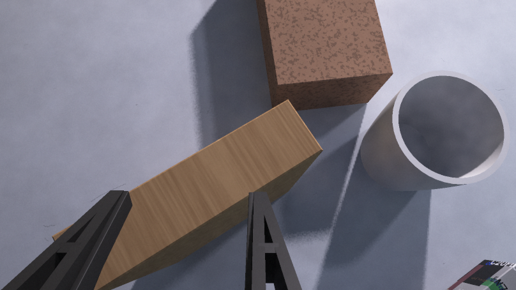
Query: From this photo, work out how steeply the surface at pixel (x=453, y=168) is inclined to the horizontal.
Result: 86°
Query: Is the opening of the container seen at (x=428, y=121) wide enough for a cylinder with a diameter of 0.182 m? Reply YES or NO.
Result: NO
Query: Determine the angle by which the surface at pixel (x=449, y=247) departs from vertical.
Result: 90°
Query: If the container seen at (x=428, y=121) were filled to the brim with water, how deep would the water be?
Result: 0.093 m
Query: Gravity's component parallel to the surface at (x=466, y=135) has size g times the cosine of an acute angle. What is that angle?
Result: 4°
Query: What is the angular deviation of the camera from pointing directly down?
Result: 16°
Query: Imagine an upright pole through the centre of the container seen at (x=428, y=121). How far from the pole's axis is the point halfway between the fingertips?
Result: 0.186 m
